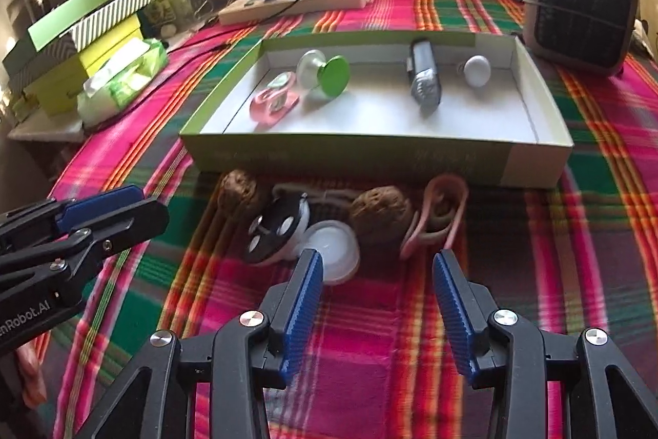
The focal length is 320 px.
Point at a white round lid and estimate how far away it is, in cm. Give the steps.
Location: (332, 245)
Endpoints: (308, 228), (355, 272)
Span in the image = √((355 - 308)² + (272 - 228)²) = 64 px
Actual span ≈ 3.0 cm
Distance = focal length · actual span / span in the image = 320 · 3.0 / 64 = 15.0 cm
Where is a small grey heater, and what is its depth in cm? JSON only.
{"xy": [580, 27], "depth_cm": 22.9}
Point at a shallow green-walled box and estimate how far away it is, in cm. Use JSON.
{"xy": [377, 155], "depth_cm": 16.8}
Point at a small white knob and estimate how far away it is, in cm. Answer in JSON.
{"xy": [477, 71], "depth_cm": 23.2}
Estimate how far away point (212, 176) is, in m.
0.20
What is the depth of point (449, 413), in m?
0.10
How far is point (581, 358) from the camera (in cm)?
5.8
